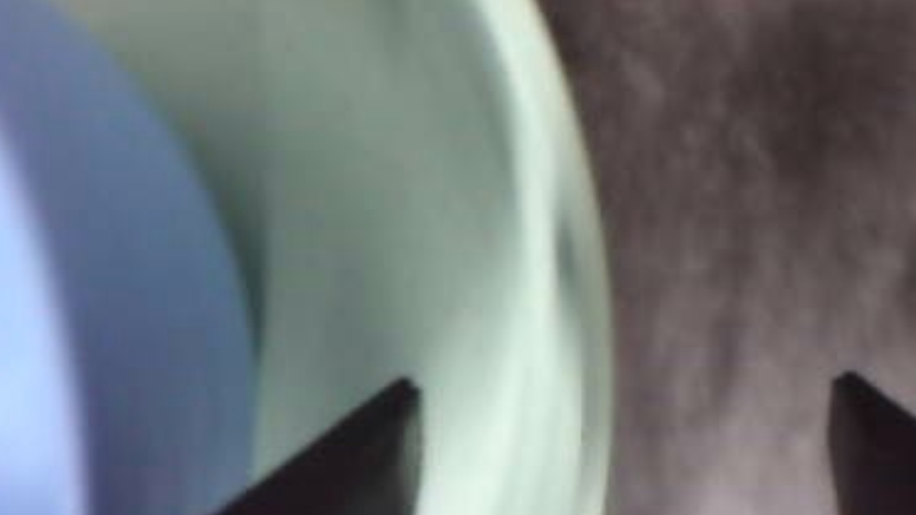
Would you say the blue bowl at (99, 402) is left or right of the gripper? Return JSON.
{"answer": "left"}
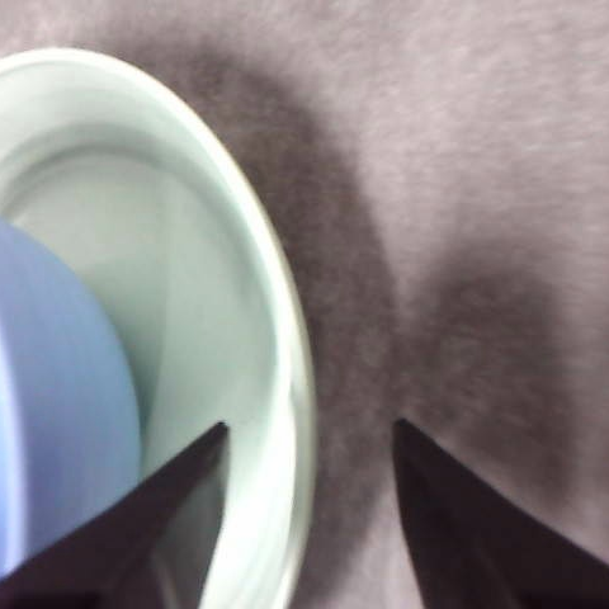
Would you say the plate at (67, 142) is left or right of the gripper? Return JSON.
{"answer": "left"}
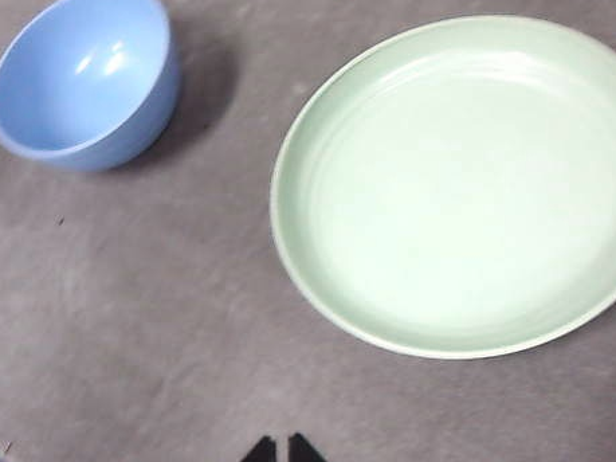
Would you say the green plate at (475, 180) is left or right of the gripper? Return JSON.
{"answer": "right"}
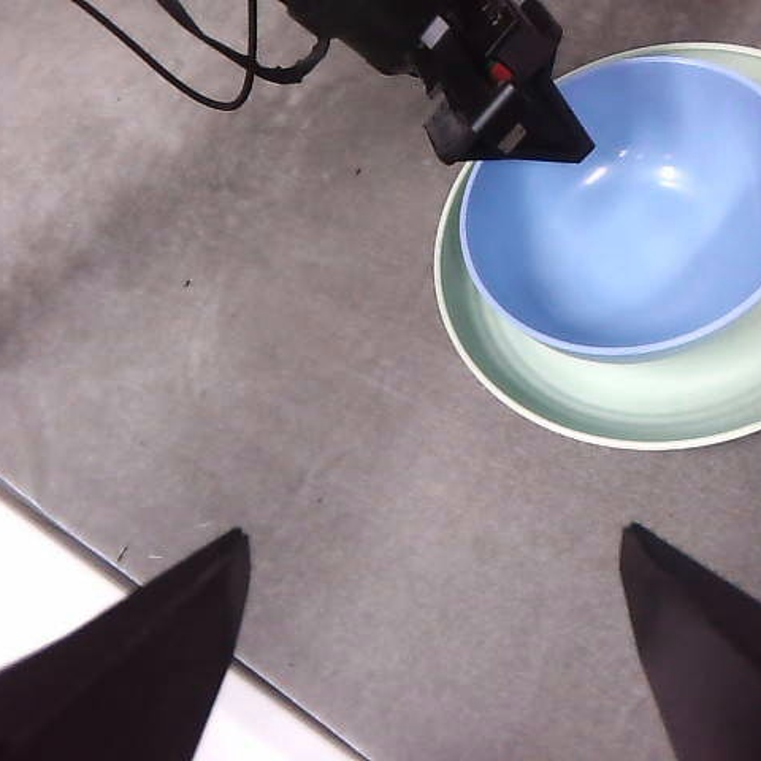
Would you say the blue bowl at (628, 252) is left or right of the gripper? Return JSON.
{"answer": "right"}
